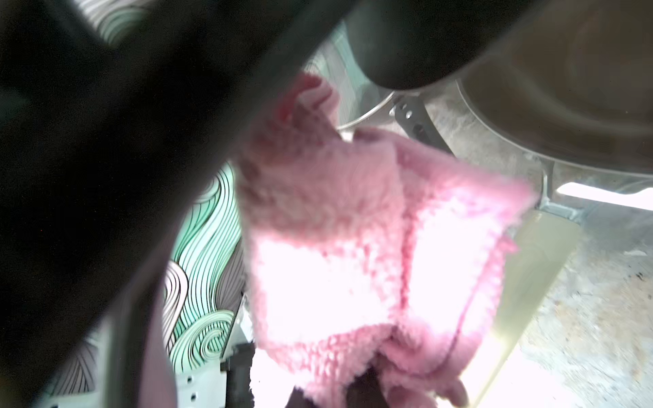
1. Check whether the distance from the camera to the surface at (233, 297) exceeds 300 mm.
Yes
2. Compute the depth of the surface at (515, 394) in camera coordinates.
21.7 cm
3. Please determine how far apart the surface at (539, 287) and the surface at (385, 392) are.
15.9 cm
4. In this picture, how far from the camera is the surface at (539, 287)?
15.9 cm
